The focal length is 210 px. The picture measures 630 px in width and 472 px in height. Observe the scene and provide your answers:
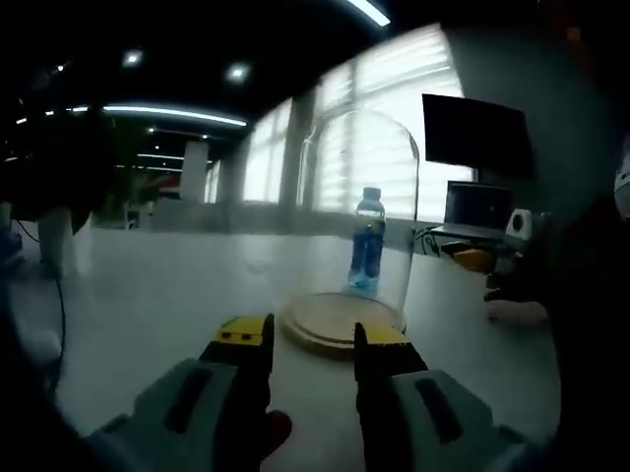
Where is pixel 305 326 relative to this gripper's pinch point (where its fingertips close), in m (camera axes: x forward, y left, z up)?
(0.109, 0.015, -0.069)

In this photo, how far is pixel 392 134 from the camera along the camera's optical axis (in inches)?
8.01

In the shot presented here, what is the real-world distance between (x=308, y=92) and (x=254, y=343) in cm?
339.7

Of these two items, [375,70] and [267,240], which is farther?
[375,70]

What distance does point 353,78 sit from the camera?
194.0cm

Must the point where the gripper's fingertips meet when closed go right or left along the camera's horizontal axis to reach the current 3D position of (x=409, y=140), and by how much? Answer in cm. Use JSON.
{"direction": "right", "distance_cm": 10.5}

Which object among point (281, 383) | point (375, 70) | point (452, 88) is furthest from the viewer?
point (375, 70)

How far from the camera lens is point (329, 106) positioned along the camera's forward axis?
2.30 meters

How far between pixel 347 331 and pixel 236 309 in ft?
0.55

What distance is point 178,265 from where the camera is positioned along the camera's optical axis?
41.8 cm

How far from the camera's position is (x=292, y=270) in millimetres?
525

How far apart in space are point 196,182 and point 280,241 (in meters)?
4.38

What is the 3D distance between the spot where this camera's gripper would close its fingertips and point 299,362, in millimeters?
104

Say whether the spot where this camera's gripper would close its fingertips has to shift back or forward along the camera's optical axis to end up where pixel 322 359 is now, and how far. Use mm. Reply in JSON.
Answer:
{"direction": "forward", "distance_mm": 64}

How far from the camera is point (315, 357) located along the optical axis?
0.19 m

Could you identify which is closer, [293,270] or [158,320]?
[158,320]

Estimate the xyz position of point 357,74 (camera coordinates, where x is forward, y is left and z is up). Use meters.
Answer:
(1.882, -0.433, 1.776)

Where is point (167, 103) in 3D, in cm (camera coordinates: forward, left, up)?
(246.0, 273.0, 224.3)

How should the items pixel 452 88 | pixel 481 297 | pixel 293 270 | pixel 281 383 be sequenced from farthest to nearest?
pixel 452 88
pixel 293 270
pixel 481 297
pixel 281 383

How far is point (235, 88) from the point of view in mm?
2808

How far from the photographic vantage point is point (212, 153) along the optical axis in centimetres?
466.1

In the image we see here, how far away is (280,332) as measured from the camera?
234 millimetres

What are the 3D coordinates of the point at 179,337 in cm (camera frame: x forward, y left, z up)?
(17.3, 16.0, -12.4)

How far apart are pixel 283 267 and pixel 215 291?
0.23 meters

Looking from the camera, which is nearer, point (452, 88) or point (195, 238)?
point (195, 238)

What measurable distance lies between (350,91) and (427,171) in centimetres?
137.4

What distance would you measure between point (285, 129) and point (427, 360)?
353.0 cm
